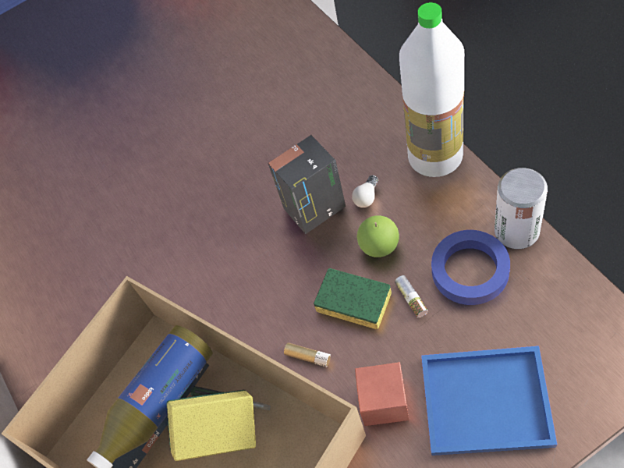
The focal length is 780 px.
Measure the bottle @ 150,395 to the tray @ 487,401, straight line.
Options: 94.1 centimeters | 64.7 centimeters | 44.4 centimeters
44.4 centimeters
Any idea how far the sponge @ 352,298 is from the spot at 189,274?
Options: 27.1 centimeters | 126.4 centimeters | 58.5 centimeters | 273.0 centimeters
27.1 centimeters
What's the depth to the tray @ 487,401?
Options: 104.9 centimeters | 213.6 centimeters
104.9 centimeters
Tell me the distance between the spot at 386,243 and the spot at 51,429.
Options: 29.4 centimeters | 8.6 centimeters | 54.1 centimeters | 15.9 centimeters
54.1 centimeters
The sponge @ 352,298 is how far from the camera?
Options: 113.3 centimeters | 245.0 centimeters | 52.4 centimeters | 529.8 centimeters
113.3 centimeters
